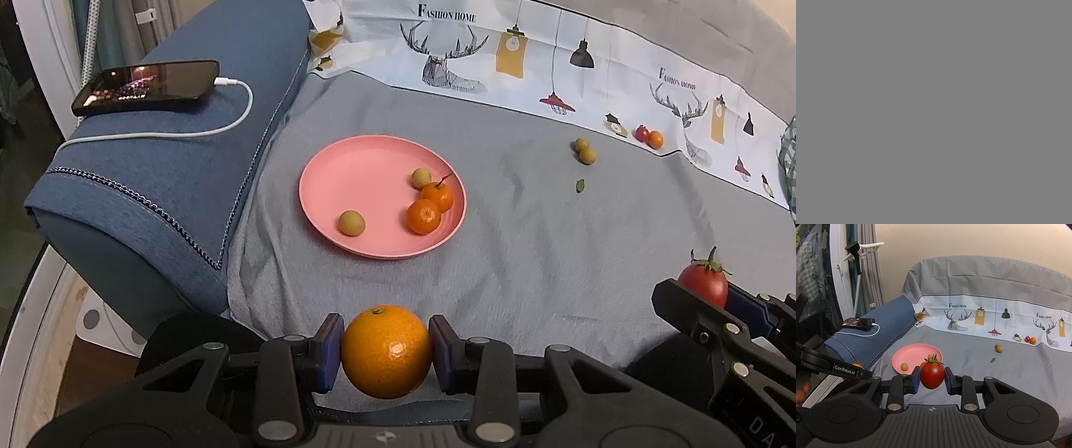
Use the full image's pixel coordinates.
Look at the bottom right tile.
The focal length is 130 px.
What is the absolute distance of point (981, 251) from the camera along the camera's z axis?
0.713 meters

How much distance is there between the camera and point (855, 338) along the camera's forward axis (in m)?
0.419

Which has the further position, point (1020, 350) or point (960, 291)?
point (960, 291)

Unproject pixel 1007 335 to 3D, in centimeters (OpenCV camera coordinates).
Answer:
(41.9, -2.1, 64.1)

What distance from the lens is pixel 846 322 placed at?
48.6cm

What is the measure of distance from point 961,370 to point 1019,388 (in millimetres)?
231

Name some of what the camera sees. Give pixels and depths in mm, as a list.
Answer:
- plate (909, 355): 548 mm
- red tomato (932, 374): 125 mm
- clothes steamer (856, 258): 679 mm

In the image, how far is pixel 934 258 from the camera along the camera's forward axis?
0.765 metres

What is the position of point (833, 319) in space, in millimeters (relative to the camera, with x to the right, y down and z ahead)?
(-1610, -324, 1628)

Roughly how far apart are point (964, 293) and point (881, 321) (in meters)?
0.531

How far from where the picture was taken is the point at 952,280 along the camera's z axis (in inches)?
30.04

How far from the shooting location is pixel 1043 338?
1.733 feet

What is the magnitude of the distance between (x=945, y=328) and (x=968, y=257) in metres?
0.504

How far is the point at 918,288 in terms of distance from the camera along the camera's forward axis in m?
0.821

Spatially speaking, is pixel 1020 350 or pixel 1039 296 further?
pixel 1039 296

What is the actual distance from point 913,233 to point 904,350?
96.3 centimetres

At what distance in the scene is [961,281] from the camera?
74.9cm

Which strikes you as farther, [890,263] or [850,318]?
[890,263]
